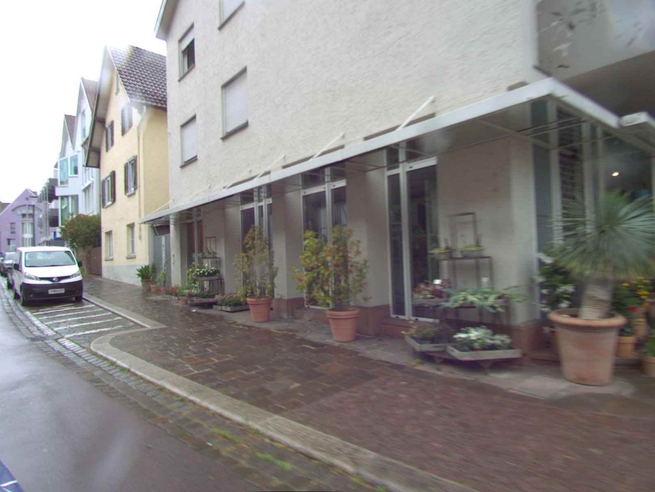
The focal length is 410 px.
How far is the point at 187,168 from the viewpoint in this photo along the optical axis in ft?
41.8

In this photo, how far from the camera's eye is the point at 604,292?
4.93 meters

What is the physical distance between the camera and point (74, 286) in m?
12.4

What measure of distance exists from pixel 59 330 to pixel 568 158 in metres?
10.1

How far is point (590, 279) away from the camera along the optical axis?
4622 mm

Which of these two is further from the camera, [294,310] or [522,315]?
[294,310]

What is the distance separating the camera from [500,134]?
16.4 feet

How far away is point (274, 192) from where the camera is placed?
8.61 metres

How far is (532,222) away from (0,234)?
89.0 meters

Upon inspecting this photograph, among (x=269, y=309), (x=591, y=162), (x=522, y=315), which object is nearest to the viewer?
(x=522, y=315)

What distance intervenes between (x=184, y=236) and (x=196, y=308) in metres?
3.69

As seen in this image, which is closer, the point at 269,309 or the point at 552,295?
the point at 552,295

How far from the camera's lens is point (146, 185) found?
16.4 m

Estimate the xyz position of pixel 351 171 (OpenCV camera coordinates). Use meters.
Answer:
(0.38, -1.20, 6.80)

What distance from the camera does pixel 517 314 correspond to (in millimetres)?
4721

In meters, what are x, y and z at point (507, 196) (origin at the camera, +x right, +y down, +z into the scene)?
(2.09, -0.56, 4.95)

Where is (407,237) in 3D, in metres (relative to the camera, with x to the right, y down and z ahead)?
(1.23, -0.13, 6.45)

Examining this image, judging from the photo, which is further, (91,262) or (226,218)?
(91,262)

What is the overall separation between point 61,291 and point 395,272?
10.8 metres

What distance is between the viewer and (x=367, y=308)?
6549 millimetres

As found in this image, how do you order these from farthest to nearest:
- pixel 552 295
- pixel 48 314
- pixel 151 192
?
pixel 151 192 > pixel 48 314 > pixel 552 295

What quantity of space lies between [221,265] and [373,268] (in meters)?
5.27

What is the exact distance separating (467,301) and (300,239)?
4.50 metres
